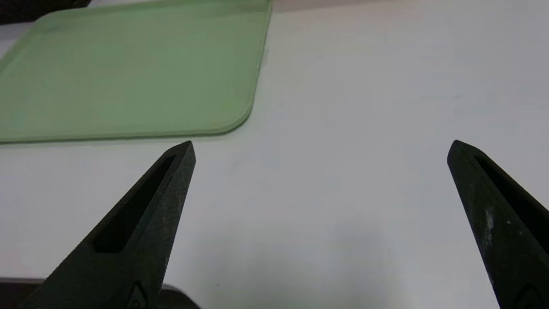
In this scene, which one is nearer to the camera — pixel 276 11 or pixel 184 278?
pixel 184 278

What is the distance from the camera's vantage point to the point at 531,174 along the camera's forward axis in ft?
0.827

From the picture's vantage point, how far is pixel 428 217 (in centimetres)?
24.7

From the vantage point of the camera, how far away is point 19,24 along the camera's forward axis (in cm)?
56.6

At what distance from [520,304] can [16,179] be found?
0.424m

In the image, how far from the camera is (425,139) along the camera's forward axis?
0.290 m

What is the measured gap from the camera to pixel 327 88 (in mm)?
353

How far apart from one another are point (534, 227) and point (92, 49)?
1.765 ft

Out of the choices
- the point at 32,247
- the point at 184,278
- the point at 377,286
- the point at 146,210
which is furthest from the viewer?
the point at 32,247

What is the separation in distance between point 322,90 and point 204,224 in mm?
181

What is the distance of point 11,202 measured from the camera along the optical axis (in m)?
0.333

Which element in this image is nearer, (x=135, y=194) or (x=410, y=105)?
(x=135, y=194)

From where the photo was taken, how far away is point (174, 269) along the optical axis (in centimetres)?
26.0

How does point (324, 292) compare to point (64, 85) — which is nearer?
point (324, 292)

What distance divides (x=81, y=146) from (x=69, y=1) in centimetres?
32.5

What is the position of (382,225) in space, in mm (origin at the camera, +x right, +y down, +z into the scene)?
(83, 55, 250)

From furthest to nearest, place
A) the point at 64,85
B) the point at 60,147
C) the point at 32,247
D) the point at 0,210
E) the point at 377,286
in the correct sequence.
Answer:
1. the point at 64,85
2. the point at 60,147
3. the point at 0,210
4. the point at 32,247
5. the point at 377,286

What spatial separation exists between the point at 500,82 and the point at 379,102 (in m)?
0.119

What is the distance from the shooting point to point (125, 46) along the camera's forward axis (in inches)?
18.43

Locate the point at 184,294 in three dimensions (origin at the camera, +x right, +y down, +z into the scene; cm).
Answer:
(-6.7, 10.4, 24.6)

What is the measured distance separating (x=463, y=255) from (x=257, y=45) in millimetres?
319

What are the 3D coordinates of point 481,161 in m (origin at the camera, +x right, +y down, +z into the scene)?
(0.064, 0.002, 0.100)

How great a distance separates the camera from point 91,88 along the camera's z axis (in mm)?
422
